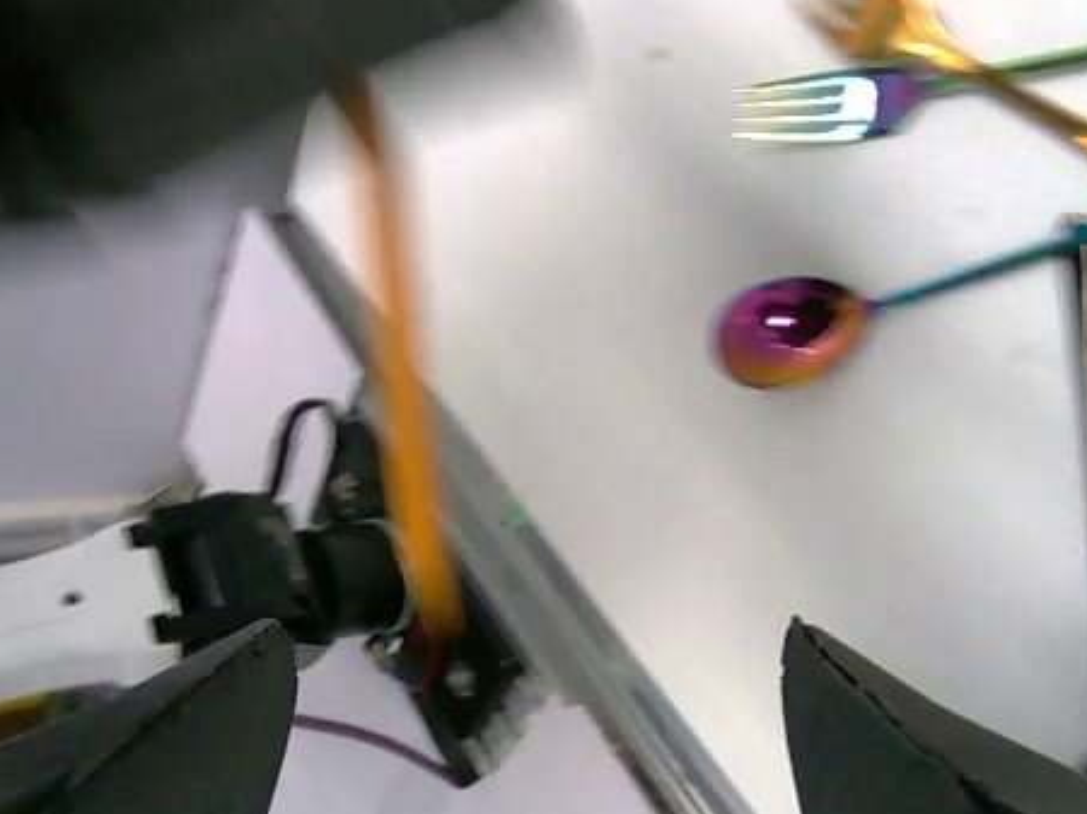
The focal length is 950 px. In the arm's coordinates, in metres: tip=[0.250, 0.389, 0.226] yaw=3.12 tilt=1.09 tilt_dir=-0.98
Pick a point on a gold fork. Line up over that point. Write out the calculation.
Gold fork: at (1013, 88)
Going straight down, the gripper lands at: (1056, 561)
Gap right in the image ≈ -0.015 m
Gap up in the image ≈ 0.144 m
Image right, in the arm's axes = (cos(yaw), sin(yaw)) = (cos(3.12), sin(3.12)) = (-1.000, 0.022)
Image up, in the arm's axes = (-sin(yaw), cos(yaw)) = (-0.022, -1.000)
Move = gap right * image right + gap up * image up = -0.015 * (-1.000, 0.022) + 0.144 * (-0.022, -1.000) = (0.012, -0.144) m
Goal = tip + move = (0.250, 0.389) + (0.012, -0.144) = (0.262, 0.245) m
Length of the move = sqrt(0.012^2 + (-0.144)^2) = 0.144 m
Lined up before the move (within 0.02 m)? 0.144 >= 0.02, so no
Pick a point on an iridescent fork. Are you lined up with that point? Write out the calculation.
Iridescent fork: at (820, 107)
Going straight down, the gripper lands at: (1056, 561)
Gap right in the image ≈ -0.082 m
Gap up in the image ≈ 0.155 m
Image right, in the arm's axes = (cos(yaw), sin(yaw)) = (cos(3.12), sin(3.12)) = (-1.000, 0.022)
Image up, in the arm's axes = (-sin(yaw), cos(yaw)) = (-0.022, -1.000)
Move = gap right * image right + gap up * image up = -0.082 * (-1.000, 0.022) + 0.155 * (-0.022, -1.000) = (0.079, -0.157) m
Goal = tip + move = (0.250, 0.389) + (0.079, -0.157) = (0.329, 0.232) m
Length of the move = sqrt(0.079^2 + (-0.157)^2) = 0.176 m
Lined up (within 0.02 m)? 0.176 >= 0.02, so no
